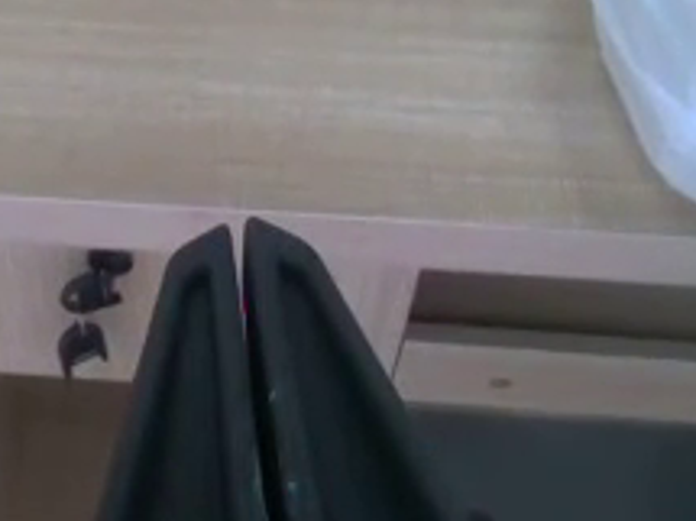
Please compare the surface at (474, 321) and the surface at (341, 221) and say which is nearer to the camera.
surface at (341, 221)
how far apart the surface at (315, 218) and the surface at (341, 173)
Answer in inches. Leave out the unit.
1.2
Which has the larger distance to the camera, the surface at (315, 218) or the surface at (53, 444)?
surface at (53, 444)
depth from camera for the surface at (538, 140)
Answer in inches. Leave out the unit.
20.4
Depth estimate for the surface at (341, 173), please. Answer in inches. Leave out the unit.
18.9
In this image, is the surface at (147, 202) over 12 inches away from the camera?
yes
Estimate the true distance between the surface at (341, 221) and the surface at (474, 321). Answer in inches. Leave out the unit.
5.2
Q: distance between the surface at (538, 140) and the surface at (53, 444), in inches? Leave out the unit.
23.6
